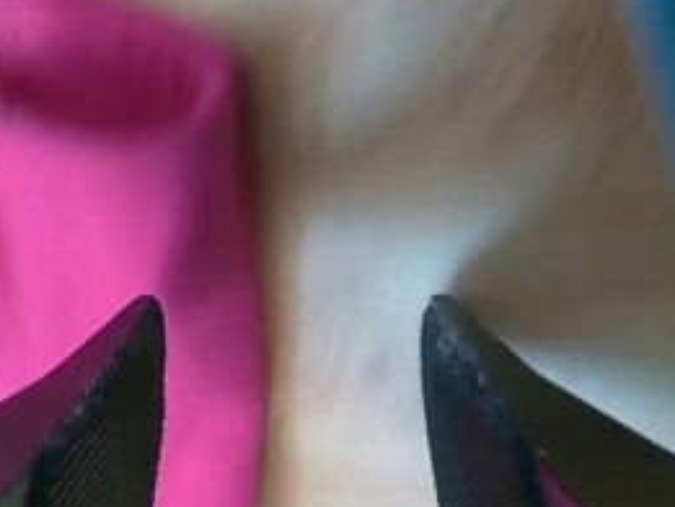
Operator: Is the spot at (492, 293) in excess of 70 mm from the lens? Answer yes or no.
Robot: yes
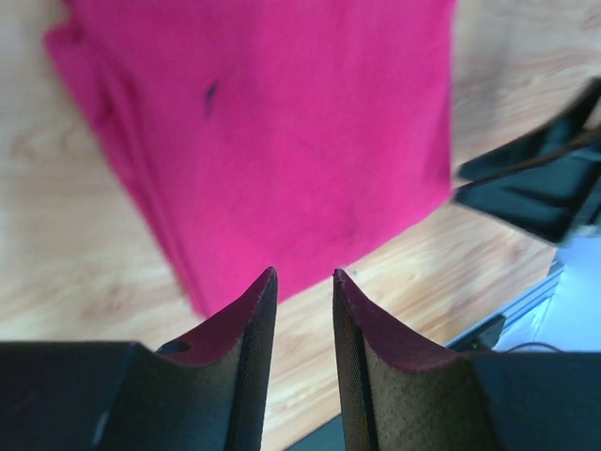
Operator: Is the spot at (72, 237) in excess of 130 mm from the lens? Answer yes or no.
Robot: yes
